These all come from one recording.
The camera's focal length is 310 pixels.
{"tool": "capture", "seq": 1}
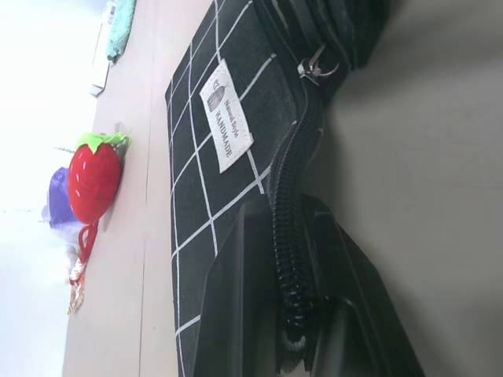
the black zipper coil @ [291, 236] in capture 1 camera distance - 6.7 centimetres
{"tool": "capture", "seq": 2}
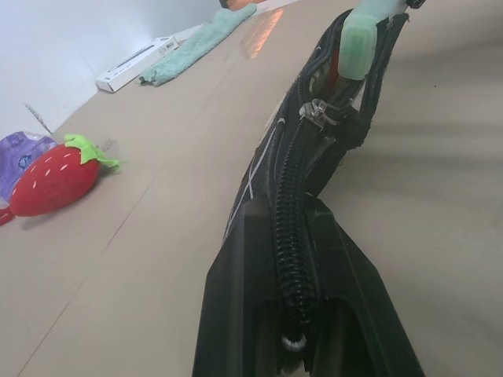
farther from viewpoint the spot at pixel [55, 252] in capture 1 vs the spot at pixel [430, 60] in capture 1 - the spot at pixel [55, 252] in capture 1
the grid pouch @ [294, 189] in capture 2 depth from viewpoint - 7.5 centimetres
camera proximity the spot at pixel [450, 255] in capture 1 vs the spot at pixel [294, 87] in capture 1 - the spot at pixel [450, 255] in capture 1
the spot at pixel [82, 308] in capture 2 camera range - 22.3 centimetres
